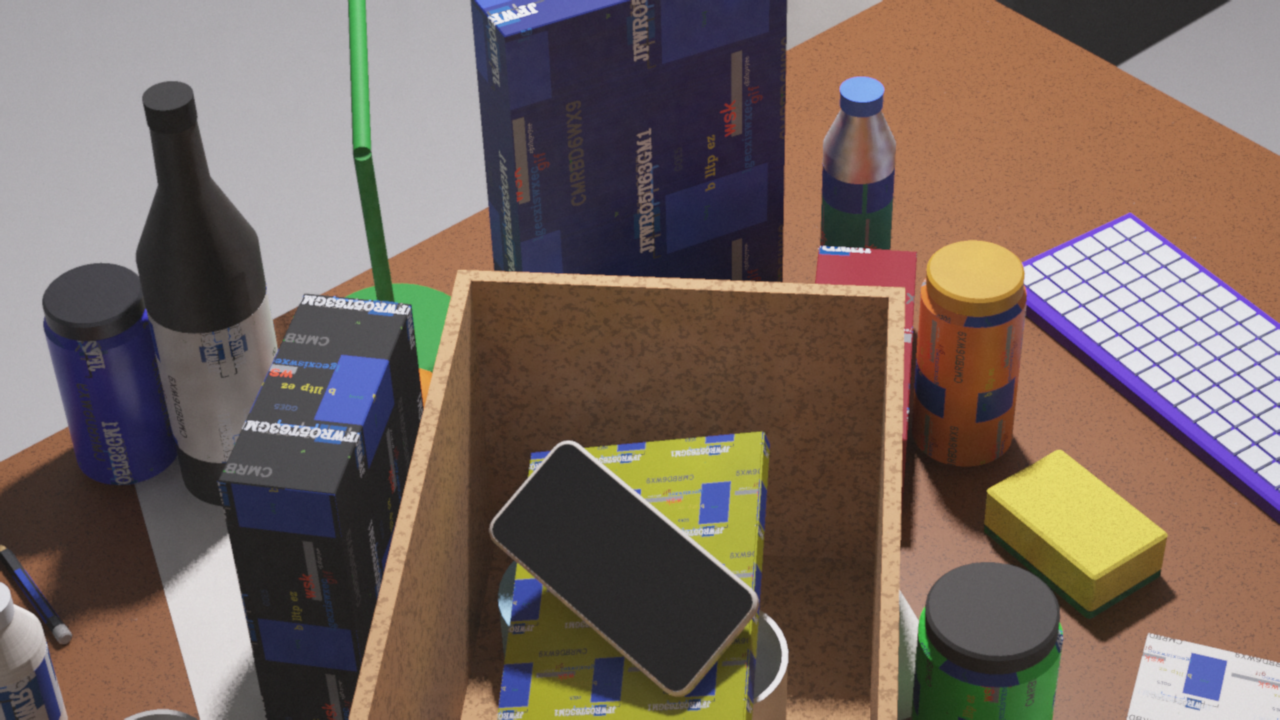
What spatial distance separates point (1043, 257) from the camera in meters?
1.70

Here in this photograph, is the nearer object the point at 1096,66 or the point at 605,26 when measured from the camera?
the point at 605,26

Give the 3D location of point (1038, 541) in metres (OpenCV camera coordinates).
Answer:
(0.247, 0.113, 1.467)

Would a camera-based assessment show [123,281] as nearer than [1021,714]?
No

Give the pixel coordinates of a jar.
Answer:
[987,646]

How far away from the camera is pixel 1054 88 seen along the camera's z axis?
1.88 meters

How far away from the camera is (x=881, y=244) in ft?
5.54

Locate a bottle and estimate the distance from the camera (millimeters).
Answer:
(858,171), 1639 millimeters

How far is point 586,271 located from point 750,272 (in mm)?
137

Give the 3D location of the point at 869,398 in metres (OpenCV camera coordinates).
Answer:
(0.136, 0.023, 1.406)

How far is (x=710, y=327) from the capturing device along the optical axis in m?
1.38

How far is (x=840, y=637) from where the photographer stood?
1448 millimetres

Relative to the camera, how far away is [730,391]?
141.3cm

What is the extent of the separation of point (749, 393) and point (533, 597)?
0.19m

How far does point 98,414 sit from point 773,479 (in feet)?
1.43

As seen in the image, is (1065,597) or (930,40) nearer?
(1065,597)

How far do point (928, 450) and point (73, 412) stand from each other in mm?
558

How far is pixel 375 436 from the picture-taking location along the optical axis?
1.33m

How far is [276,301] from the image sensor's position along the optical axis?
2775mm
